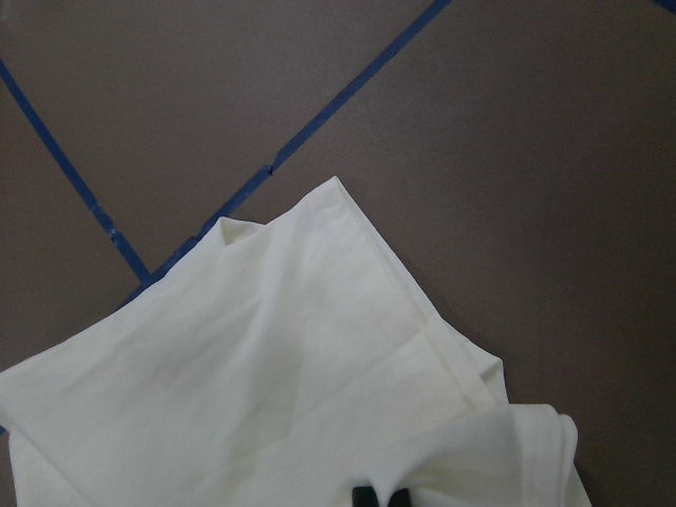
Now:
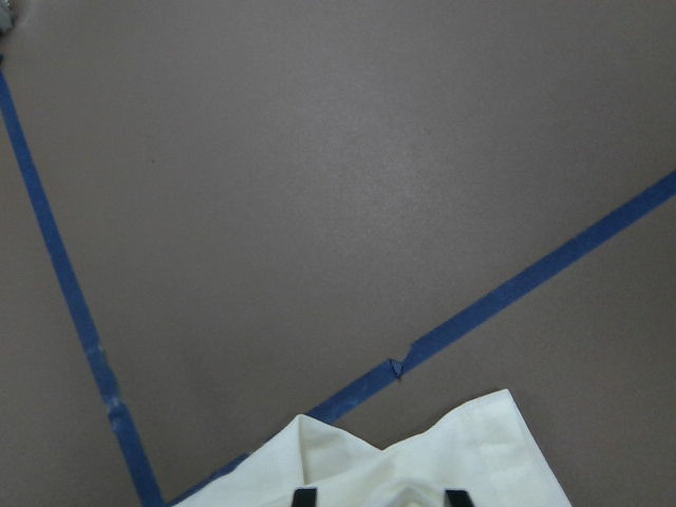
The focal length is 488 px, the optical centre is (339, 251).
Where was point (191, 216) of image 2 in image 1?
[138, 115]
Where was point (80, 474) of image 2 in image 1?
[101, 272]
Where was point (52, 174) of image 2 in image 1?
[46, 113]
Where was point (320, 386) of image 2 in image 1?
[227, 190]
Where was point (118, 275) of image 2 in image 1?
[101, 161]
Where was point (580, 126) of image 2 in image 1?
out of view
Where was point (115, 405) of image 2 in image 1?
[113, 232]
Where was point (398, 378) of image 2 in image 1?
[271, 174]
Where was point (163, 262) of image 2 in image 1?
[126, 147]
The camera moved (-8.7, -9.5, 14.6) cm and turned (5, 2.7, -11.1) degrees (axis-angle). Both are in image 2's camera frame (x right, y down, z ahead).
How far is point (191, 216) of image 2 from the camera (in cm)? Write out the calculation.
Same point in image 1: (138, 115)
Lens distortion: small
With the camera's turn undone = (138, 115) rotated by (-5, -2.7, 11.1) degrees = (142, 120)
Parallax in y = 120 - 216 = -96 px
Pixels from centre = 120 - 251 = -131 px
Depth = (focal length * move down - pixels from centre * move ahead) / parallax = (488 * (-9.5) - (-131) * 14.6) / (-96) = (-4636 - (-1912.6)) / (-96) = -2723.4 / (-96) = 28.4 cm
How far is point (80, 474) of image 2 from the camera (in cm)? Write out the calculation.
Same point in image 1: (101, 272)
Lens distortion: small
With the camera's turn undone = (101, 272) rotated by (-5, -2.7, 11.1) degrees = (67, 266)
Parallax in y = 266 - 474 = -208 px
Pixels from centre = 266 - 251 = 15 px
Depth = (focal length * move down - pixels from centre * move ahead) / parallax = (488 * (-9.5) - 15 * 14.6) / (-208) = (-4636 - 219) / (-208) = -4855 / (-208) = 23.3 cm
